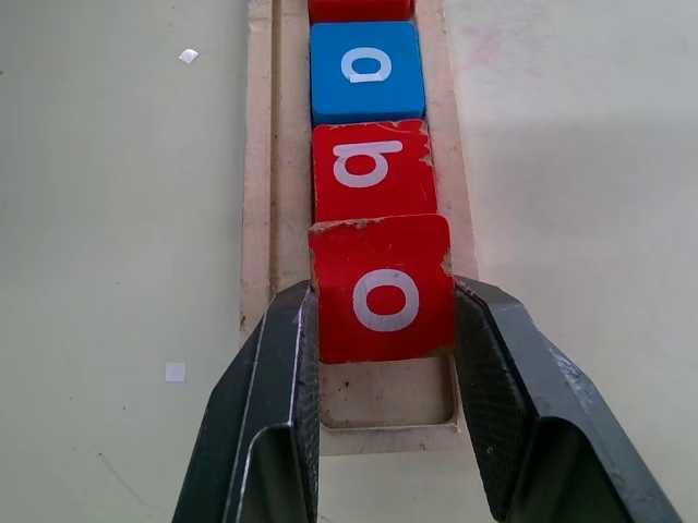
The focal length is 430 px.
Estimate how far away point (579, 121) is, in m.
0.13
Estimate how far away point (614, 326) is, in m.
0.11
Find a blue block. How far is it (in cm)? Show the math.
Location: (366, 78)
Edges: (310, 74), (421, 71)
Apparent size = sqrt((421 - 310)^2 + (74 - 71)^2) = 111 px
Physical size: about 3.1 cm
Depth = focal length * physical size / apparent size = 430 * 3.1 / 111 = 12.0 cm
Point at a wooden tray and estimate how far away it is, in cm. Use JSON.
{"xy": [374, 411], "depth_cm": 10.6}
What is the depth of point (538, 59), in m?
0.14
